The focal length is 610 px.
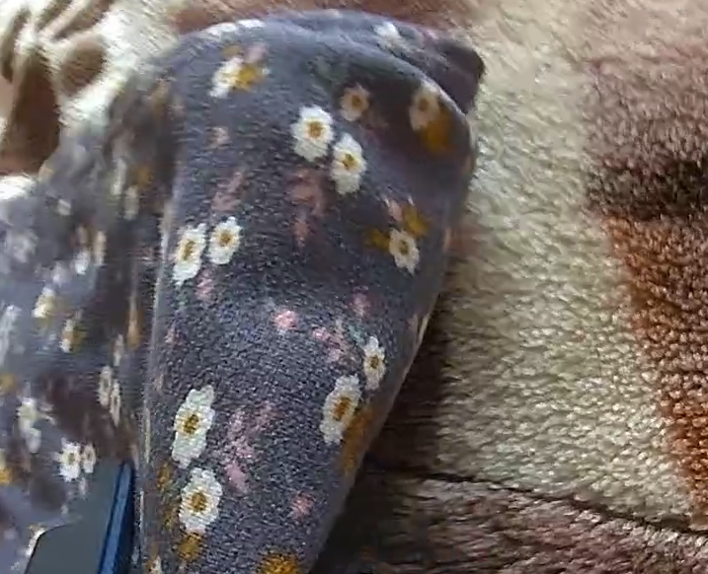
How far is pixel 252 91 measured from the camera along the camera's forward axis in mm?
87

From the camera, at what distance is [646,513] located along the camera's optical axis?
0.086 metres

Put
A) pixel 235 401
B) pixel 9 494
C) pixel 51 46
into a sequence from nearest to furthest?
pixel 235 401
pixel 9 494
pixel 51 46

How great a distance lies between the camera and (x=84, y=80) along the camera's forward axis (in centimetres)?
21.9

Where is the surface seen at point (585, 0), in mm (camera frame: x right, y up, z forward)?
(54, 61, 116)

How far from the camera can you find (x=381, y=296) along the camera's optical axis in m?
0.087

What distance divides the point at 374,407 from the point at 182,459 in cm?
2.8

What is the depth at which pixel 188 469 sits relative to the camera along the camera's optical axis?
78 millimetres

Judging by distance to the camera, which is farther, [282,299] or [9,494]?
[9,494]

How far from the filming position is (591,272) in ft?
0.337

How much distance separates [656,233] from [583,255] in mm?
15

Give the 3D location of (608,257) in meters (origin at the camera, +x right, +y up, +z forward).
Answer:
(0.046, 0.006, 0.102)

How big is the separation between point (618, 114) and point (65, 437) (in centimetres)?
14.0

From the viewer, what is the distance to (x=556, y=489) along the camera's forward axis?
0.315 feet

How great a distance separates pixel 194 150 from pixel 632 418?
83mm

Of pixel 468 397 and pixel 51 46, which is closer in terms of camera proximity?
pixel 468 397

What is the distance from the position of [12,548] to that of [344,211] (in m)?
0.127

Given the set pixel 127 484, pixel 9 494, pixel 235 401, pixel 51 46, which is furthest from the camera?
pixel 51 46

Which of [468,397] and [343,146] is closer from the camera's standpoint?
[343,146]

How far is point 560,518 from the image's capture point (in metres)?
0.093

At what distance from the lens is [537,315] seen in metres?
0.106

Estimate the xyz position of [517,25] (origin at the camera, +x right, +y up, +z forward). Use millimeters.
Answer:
(39, 57, 123)

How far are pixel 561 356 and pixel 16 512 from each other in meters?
0.136
